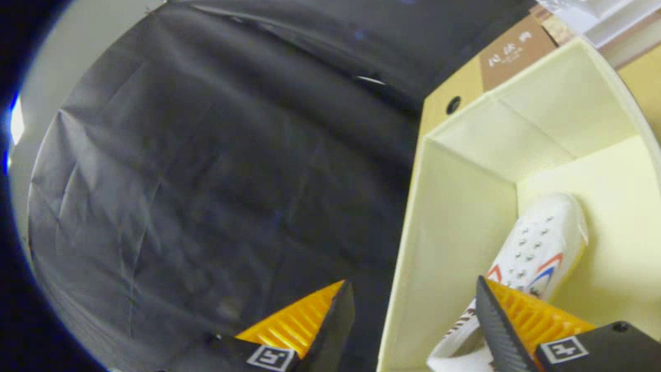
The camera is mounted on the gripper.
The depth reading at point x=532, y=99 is 16.9 centimetres.
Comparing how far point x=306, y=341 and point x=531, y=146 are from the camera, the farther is point x=531, y=146.
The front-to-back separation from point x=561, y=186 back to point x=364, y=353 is 37.4 centimetres.
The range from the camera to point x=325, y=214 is 80.3 centimetres.
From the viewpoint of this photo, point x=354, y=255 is 78.0 centimetres away.
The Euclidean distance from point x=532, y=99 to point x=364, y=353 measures 73.6 centimetres.
